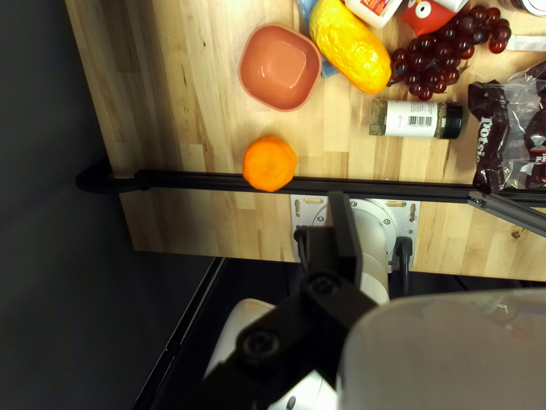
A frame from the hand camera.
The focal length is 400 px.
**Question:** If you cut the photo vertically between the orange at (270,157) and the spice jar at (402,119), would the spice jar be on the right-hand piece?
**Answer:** yes

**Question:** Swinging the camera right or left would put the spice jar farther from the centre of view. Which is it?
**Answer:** left

